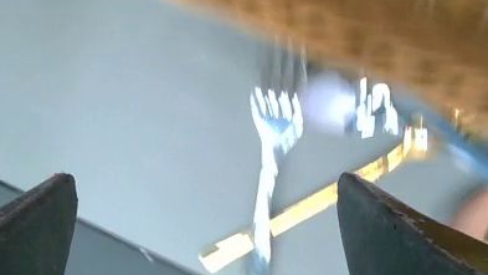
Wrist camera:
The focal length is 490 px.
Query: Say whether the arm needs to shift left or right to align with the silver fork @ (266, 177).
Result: Right.
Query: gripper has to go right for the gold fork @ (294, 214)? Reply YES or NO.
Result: YES.
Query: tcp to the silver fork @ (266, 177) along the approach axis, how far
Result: Approximately 3 inches.
